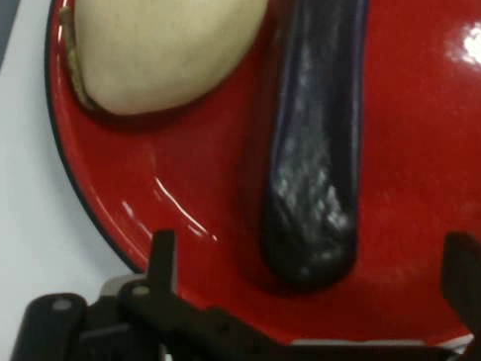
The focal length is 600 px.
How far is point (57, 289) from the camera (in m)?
0.279
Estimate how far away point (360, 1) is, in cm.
24.0
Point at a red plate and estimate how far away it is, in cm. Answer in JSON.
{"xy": [442, 149], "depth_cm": 25.5}
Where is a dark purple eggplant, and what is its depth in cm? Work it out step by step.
Pixel: (320, 101)
Edge pixels: (279, 92), (361, 98)
Apparent size = √((361 - 279)² + (98 - 92)²) = 82 px
Actual size ≈ 3.2 cm
Depth = focal length · actual size / apparent size = 600 · 3.2 / 82 = 23.4 cm
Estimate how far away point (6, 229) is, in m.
0.287
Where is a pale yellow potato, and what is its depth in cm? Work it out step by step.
Pixel: (171, 8)
Edge pixels: (60, 9), (266, 9)
Apparent size = 266 - 60 = 206 px
Actual size ≈ 8.3 cm
Depth = focal length · actual size / apparent size = 600 · 8.3 / 206 = 24.2 cm
